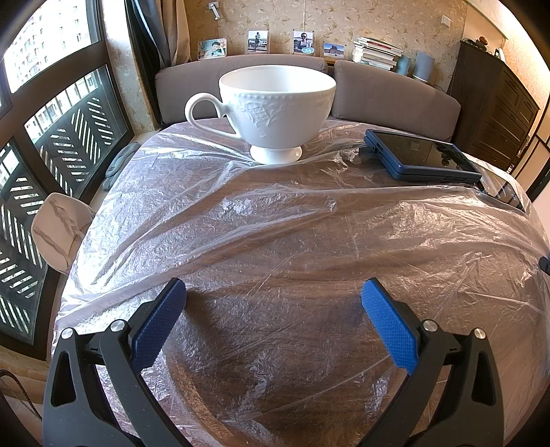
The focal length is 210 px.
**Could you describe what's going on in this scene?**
A gripper with two blue-tipped fingers is reaching over a table covered in wrinkled clear plastic. A white cup and a dark, flat device sit toward the far side. Behind them are a grey-brown sofa back, a ledge with photos and books, and a window on the left.

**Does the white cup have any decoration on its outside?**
Yes, it has a raised, embossed-looking pattern in the same white as the cup.

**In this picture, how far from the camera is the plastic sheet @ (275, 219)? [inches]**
5.3

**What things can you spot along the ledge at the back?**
Small photos, a stack of books or papers, and bluish-grey cup-like containers.

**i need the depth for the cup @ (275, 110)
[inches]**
4.3

